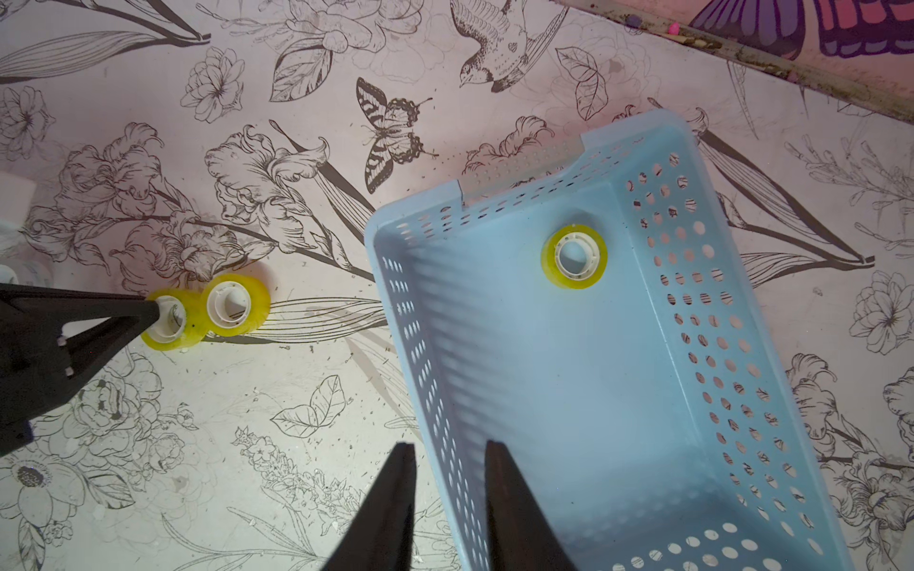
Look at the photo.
### Is the yellow roll @ (576, 278) close enough for the gripper's fingertips, given they can travel 400 mm at most? Return a boolean.
True

### In the photo, does the blue basket @ (623, 379) need to be moved right or left to come in line with the stationary gripper?
Left.

### Within the camera frame, is the yellow roll @ (576, 278) situated up or down from the blue basket @ (623, 379)?
Up.

